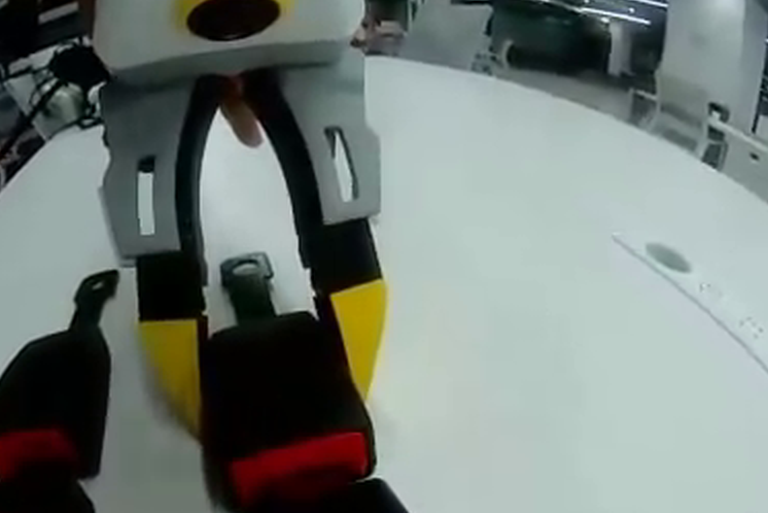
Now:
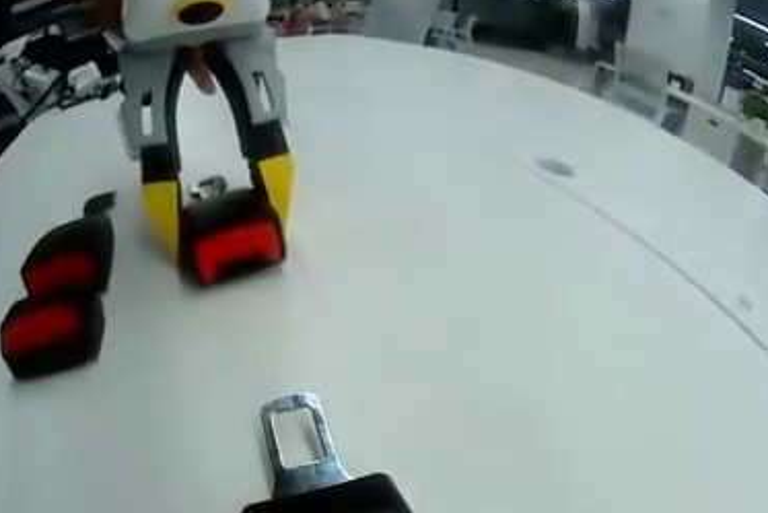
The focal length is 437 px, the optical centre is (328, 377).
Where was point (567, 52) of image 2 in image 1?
[598, 77]
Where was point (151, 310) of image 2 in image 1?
[161, 500]
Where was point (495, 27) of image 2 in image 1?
[529, 51]
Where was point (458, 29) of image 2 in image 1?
[493, 53]
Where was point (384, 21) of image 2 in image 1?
[422, 44]
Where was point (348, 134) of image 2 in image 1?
[418, 185]
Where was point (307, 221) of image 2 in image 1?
[389, 338]
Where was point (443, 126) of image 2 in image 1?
[525, 177]
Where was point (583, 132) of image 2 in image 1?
[663, 184]
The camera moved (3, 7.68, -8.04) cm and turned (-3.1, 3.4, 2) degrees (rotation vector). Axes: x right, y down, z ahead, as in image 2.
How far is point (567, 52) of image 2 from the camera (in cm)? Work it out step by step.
In image 1: (598, 77)
Lens distortion: too large to triangulate
Depth by eye ≈ 345.3 cm
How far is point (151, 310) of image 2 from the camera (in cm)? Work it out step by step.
In image 1: (161, 500)
Lens distortion: too large to triangulate
Depth by eye ≈ 22.6 cm
